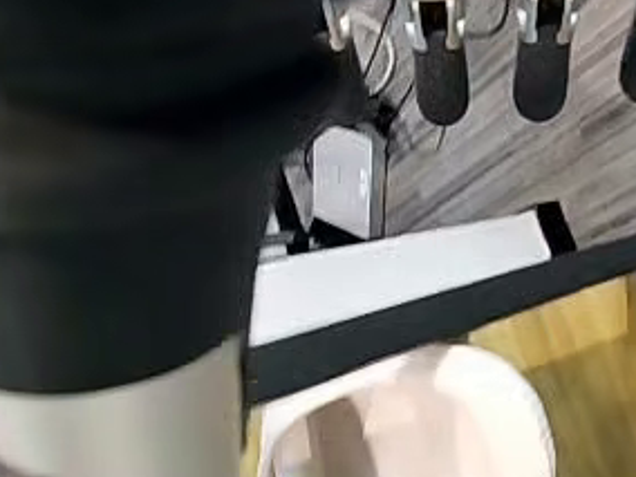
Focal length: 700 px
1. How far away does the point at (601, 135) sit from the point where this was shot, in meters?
0.763m
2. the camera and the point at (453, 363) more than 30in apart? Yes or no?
no
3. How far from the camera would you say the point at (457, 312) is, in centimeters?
34.5cm
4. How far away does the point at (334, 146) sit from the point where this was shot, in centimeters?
111.0cm
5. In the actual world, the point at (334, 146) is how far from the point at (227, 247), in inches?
41.8in
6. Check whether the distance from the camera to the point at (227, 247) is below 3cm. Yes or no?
no
